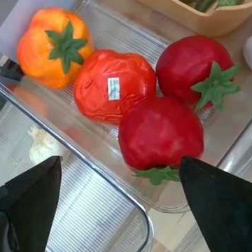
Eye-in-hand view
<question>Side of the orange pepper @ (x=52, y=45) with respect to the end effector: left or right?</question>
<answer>left</answer>
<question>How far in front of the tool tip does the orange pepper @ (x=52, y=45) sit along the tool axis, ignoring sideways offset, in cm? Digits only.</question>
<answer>13.1</answer>
